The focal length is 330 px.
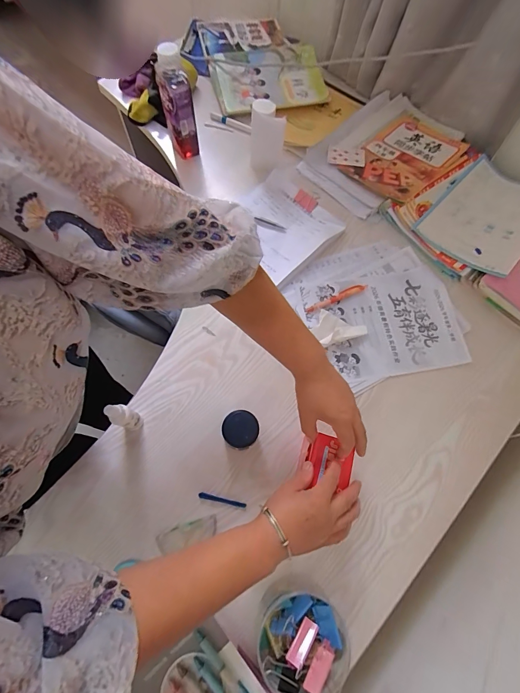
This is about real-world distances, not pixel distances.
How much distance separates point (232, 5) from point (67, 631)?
1609 mm

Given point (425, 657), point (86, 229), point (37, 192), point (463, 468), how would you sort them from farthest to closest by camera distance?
point (463, 468)
point (425, 657)
point (86, 229)
point (37, 192)

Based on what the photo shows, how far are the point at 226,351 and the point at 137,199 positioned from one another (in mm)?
365

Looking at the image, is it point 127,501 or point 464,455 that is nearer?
point 127,501

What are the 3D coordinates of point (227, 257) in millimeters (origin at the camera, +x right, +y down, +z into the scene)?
(-33, -92, 341)

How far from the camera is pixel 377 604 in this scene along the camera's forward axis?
1.566ft

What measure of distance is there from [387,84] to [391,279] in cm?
50.9

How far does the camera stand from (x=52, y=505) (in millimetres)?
496

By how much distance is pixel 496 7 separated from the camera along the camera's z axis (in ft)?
1.960

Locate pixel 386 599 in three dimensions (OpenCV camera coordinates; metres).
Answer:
(0.183, 0.365, 0.479)

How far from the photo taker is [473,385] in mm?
614

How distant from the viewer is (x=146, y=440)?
0.551 metres

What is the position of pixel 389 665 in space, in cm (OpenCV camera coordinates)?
(20.1, 49.6, 51.8)

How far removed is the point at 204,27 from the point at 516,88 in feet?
2.602

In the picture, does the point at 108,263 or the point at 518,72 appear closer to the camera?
the point at 108,263

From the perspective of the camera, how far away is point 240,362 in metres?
0.609

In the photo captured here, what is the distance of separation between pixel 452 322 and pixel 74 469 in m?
0.721

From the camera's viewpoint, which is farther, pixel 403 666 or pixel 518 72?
pixel 518 72

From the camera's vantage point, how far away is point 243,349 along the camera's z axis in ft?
2.024

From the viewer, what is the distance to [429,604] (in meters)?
0.528

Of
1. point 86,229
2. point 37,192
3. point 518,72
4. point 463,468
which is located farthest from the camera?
point 518,72

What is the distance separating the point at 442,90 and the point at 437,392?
702 mm

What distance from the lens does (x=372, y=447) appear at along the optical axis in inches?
22.30
